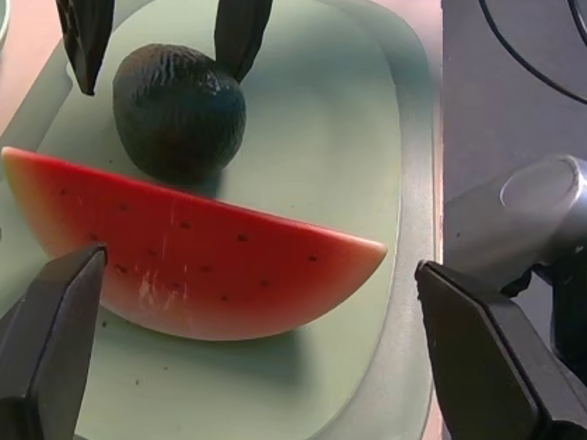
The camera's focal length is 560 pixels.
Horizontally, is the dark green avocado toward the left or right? Left
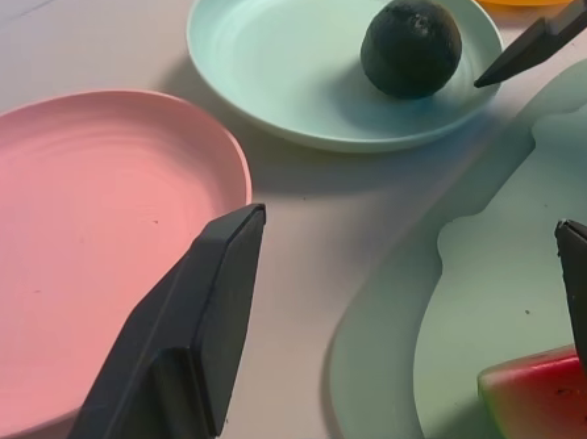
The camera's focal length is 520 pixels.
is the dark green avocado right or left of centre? Right
